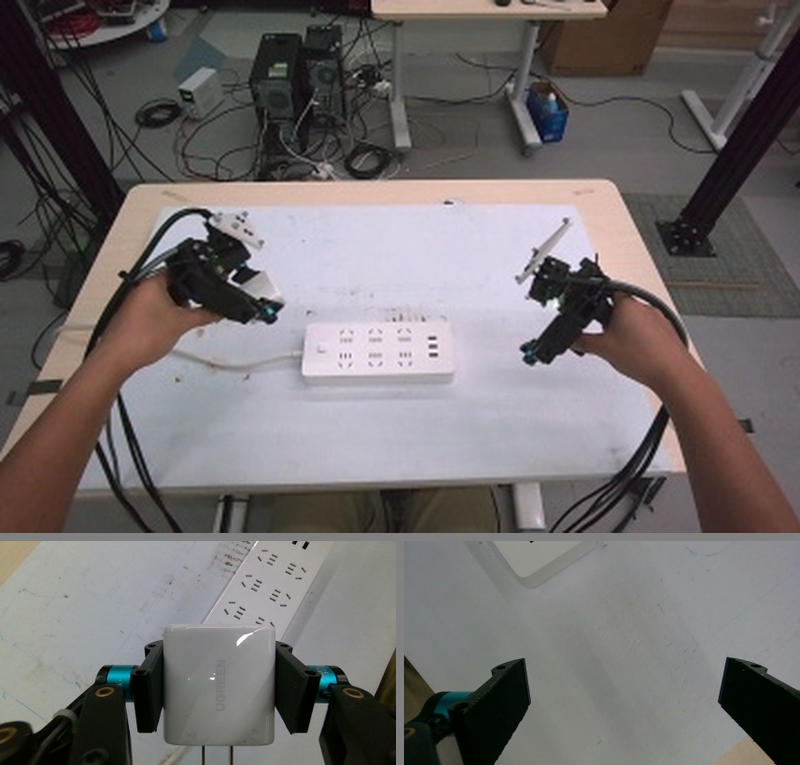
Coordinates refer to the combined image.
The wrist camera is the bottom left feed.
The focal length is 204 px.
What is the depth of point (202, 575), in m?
0.28
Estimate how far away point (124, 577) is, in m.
0.29
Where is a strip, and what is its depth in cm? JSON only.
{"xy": [271, 583], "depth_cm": 24.6}
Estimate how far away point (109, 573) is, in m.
0.29
